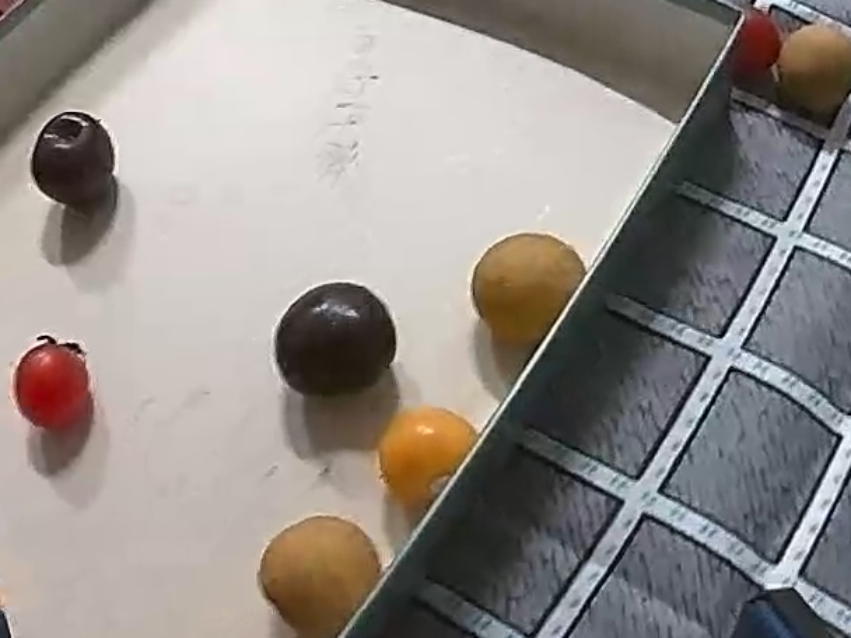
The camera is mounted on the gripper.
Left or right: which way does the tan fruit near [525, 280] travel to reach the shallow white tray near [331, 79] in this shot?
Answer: left
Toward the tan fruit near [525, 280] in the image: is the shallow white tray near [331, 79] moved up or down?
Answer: down
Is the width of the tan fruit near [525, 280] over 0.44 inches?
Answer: yes
